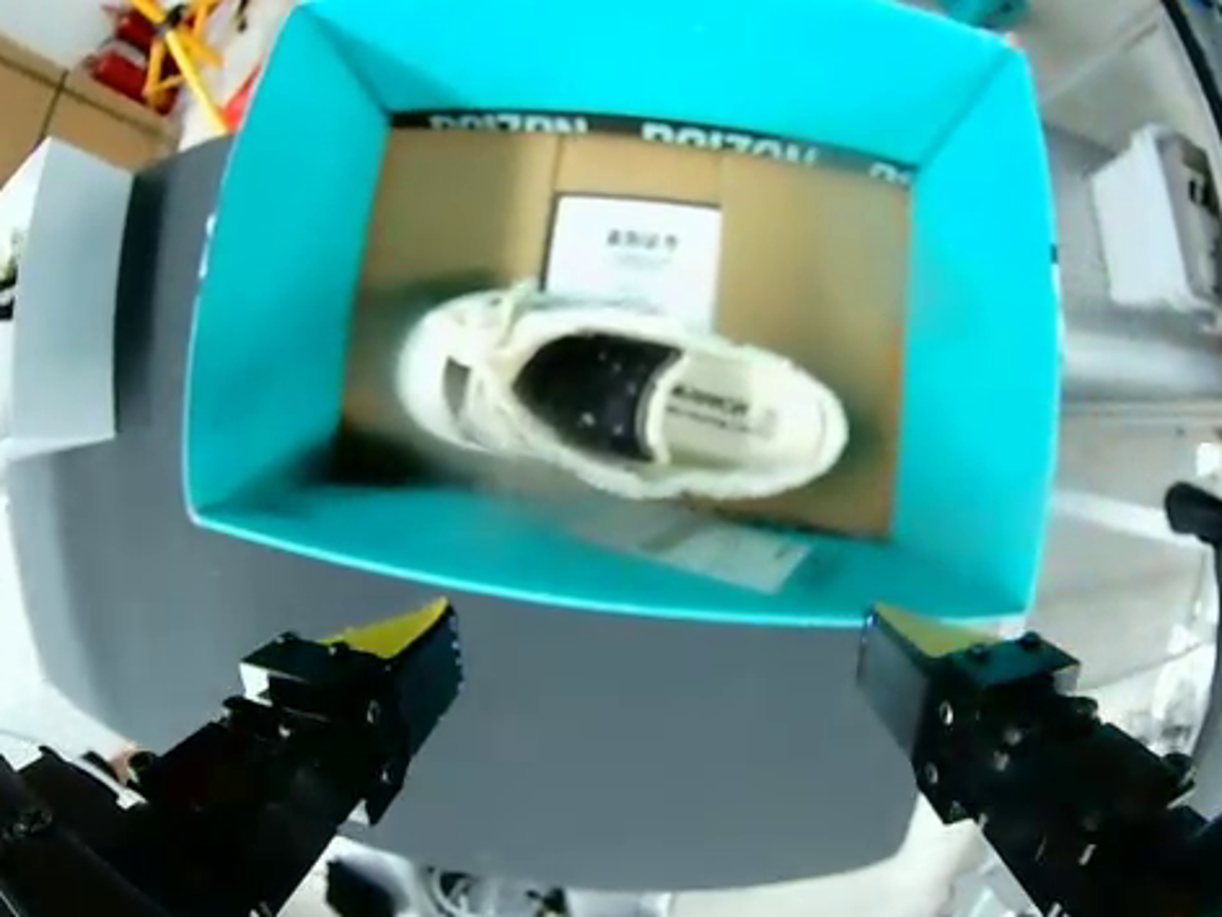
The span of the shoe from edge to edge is 8.1 cm.
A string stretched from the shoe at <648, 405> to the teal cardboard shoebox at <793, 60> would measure 20.8 cm.
